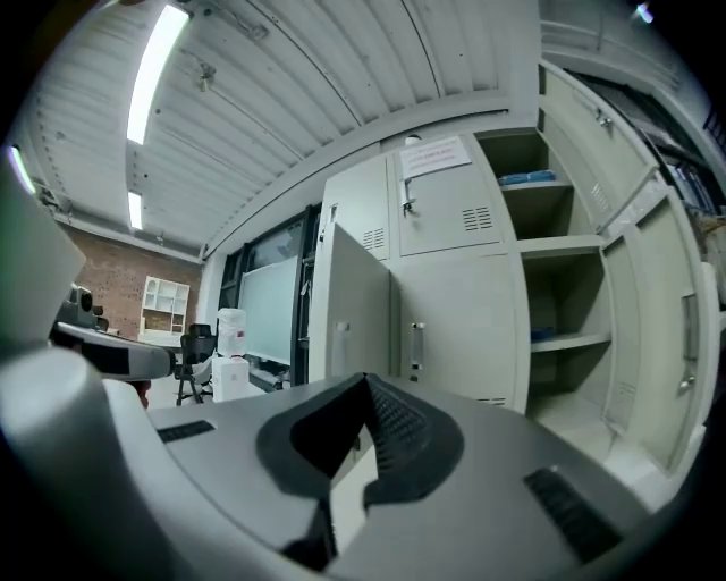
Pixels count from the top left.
So how far away from us is pixel (x=407, y=247) in this picture? Roughly is fine.
449 mm

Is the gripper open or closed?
The gripper's fingertips look closed, meeting at the tip.

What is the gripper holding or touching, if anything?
Nothing that can be seen

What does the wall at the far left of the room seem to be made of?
Reddish-brown brick

Between the paper notice at pixel (x=433, y=156) and pixel (x=440, y=358), what's closest to the camera?
Pixel (x=440, y=358)

What depth does the camera see pixel (x=309, y=154) at? Roughly is fine.
1504 mm

